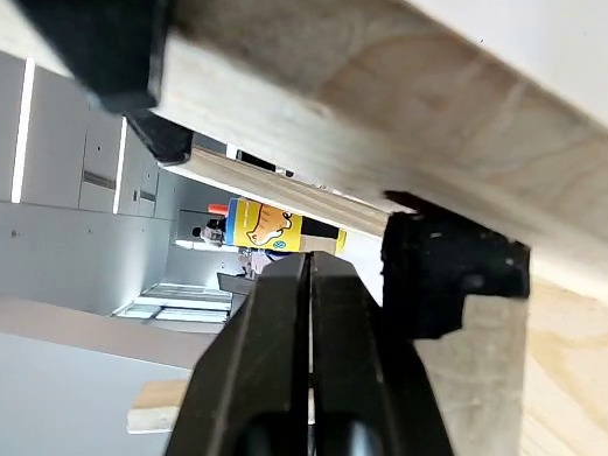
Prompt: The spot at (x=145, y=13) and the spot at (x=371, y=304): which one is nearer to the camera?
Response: The closer one is the spot at (x=145, y=13).

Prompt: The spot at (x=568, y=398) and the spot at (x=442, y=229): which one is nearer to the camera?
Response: The closer one is the spot at (x=442, y=229).

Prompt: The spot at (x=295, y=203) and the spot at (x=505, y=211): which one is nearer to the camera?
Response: The closer one is the spot at (x=505, y=211).

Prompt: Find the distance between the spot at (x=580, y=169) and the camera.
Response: It's roughly 0.060 meters from the lens.

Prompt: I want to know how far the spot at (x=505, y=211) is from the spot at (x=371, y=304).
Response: It comes to 0.031 meters.

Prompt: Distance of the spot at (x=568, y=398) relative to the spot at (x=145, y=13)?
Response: Roughly 0.211 meters.

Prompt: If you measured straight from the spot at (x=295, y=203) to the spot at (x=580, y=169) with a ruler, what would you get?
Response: Somewhere around 0.134 meters.

